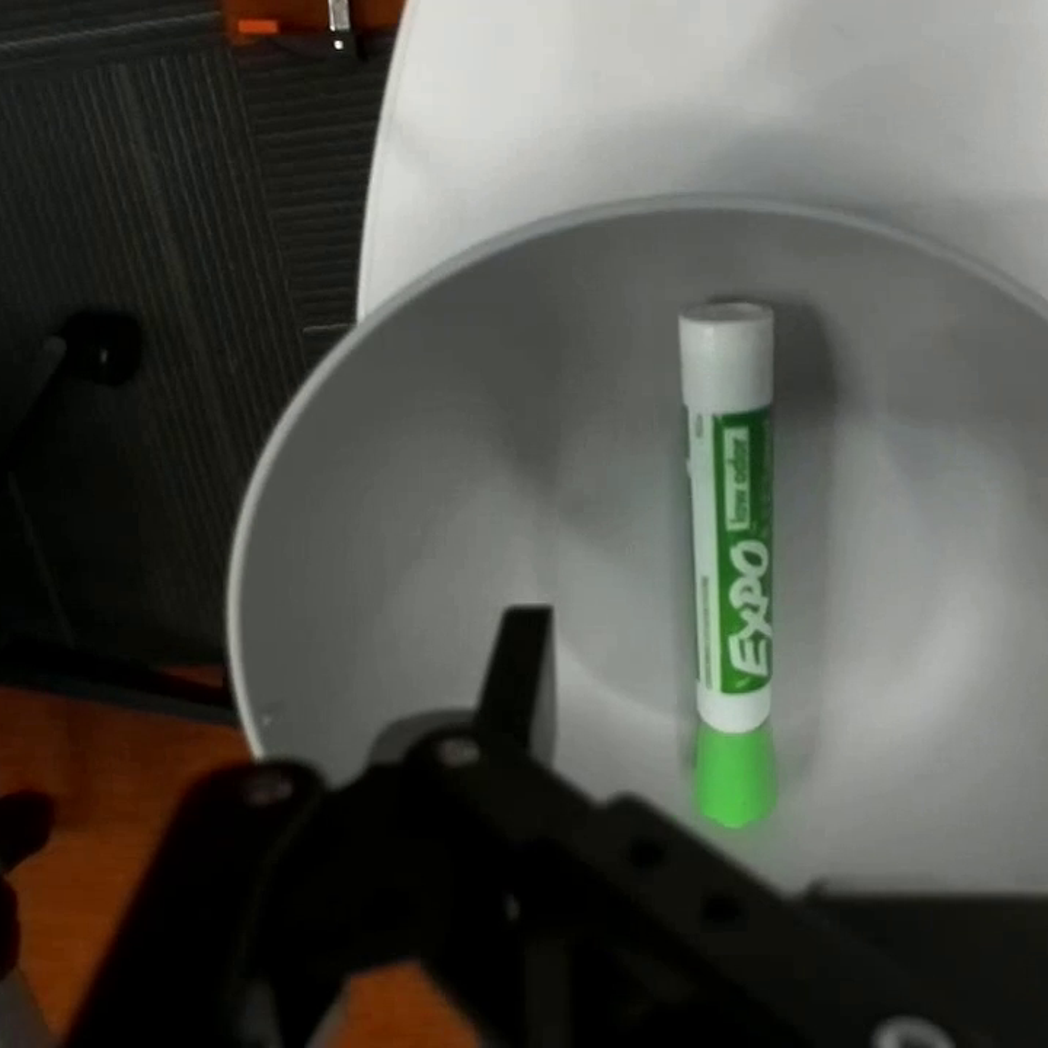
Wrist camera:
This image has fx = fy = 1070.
the green marker width across	0.6 inches
estimated 3D distance, the green marker seen at (x=734, y=566) to the grey bowl seen at (x=980, y=511)	2.2 inches
